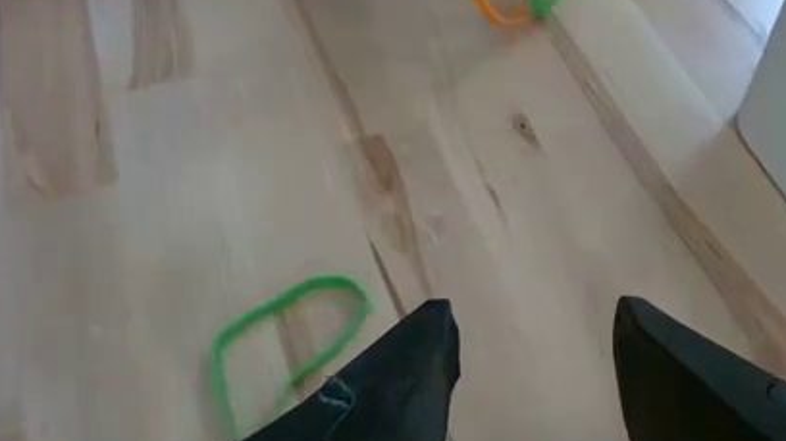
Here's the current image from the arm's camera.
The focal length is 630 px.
Q: Is the gripper's fingertip position short of the tan strip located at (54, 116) after moving 10 cm forward?
A: Yep
Q: Judging by the picture, is the tan strip right of the gripper or left of it?
A: Left
